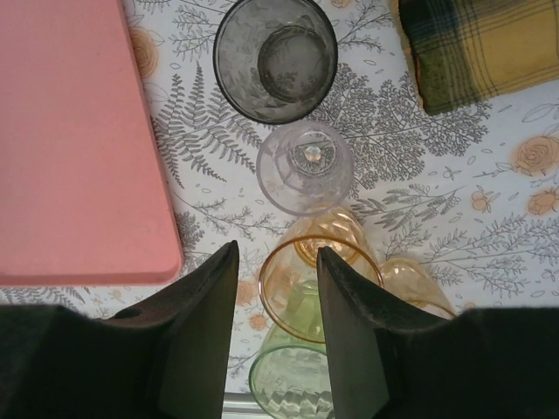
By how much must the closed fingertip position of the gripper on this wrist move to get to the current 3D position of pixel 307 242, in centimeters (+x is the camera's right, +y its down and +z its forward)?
(1.9, 0.3, 7.0)

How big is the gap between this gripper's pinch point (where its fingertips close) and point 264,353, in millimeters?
138

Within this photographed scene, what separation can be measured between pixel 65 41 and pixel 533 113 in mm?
377

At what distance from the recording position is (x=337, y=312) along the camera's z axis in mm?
93

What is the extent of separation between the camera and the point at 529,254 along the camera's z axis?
11.07 inches

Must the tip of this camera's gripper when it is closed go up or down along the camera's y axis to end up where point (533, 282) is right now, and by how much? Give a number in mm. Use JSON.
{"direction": "down", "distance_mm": 44}

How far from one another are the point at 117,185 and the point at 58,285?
6.10 inches

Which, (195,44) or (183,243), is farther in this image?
(183,243)

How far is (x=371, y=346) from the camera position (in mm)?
59

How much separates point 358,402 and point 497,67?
22.8 cm

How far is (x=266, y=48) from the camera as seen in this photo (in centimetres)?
26.4

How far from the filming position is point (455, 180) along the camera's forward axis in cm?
27.3

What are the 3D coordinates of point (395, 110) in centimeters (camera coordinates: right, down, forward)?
(8.8, -7.5, 26.4)

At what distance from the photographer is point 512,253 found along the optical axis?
0.284m

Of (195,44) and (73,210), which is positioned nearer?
(195,44)

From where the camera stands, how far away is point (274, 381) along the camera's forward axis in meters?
0.269

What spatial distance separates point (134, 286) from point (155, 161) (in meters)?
0.151

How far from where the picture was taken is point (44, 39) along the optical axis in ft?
0.966

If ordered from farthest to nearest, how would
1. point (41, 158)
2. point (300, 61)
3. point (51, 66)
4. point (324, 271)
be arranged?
1. point (41, 158)
2. point (51, 66)
3. point (300, 61)
4. point (324, 271)

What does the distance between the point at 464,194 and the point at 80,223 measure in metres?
0.366

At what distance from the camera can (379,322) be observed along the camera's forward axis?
6.6 cm

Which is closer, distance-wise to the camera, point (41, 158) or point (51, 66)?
point (51, 66)

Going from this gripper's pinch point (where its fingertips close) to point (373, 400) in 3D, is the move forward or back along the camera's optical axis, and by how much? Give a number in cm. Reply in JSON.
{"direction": "back", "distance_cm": 8.3}

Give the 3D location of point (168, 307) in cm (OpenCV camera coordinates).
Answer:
(-2.6, 2.3, 7.9)

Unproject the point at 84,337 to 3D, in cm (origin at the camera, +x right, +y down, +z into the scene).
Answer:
(-2.2, 1.5, 3.9)

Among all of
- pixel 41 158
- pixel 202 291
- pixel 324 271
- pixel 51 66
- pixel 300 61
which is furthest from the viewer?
pixel 41 158

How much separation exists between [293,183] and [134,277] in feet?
0.682
